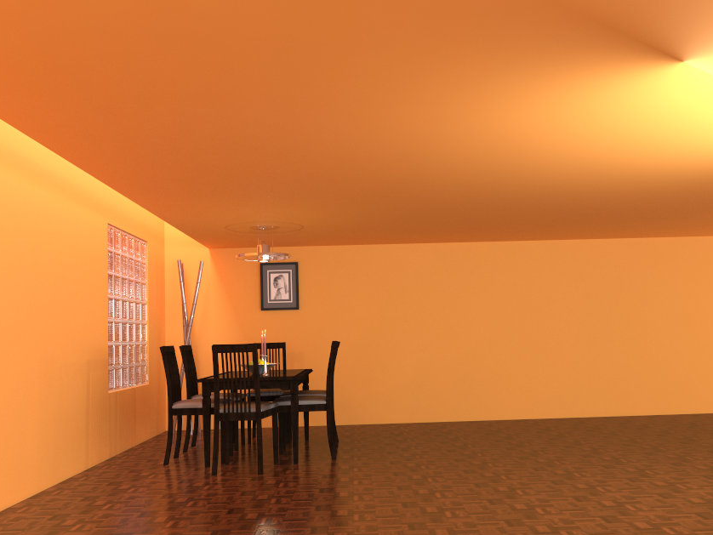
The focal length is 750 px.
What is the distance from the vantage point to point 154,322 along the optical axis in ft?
22.4

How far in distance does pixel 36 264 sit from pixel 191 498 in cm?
160

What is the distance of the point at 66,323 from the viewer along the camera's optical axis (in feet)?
15.6

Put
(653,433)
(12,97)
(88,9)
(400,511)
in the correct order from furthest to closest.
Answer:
1. (653,433)
2. (400,511)
3. (12,97)
4. (88,9)

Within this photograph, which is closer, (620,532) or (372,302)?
(620,532)

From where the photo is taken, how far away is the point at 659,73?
266 centimetres

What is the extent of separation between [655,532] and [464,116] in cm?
185

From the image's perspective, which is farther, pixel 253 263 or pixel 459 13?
pixel 253 263

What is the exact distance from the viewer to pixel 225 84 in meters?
2.68

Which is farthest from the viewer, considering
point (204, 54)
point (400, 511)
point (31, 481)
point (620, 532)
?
point (31, 481)

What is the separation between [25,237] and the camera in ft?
13.8

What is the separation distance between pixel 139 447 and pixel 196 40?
14.5 feet

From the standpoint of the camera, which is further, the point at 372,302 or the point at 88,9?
the point at 372,302

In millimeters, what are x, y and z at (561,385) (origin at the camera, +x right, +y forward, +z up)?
(1962, 7162, -1134)

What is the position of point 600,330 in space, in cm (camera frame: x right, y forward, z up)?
(235, 721, -61)

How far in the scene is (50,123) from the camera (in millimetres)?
3103

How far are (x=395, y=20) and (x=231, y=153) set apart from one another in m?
1.64

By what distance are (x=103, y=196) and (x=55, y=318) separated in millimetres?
1257

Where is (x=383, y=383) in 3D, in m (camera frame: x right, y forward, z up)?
(0.26, 7.16, -1.10)

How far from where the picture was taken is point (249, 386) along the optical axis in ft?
15.4

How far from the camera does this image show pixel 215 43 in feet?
7.60

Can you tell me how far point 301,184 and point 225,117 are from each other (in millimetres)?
1346

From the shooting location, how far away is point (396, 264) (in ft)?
23.8
